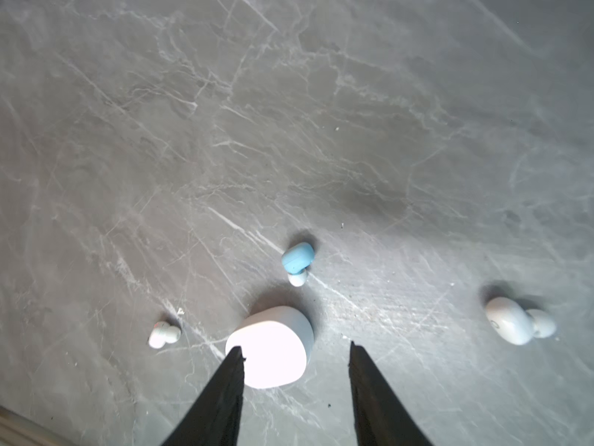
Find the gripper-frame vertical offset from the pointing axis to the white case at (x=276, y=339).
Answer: 4.1 cm down.
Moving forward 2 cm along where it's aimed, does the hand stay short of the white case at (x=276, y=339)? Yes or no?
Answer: Yes.
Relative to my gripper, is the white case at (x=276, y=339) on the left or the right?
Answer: Left.
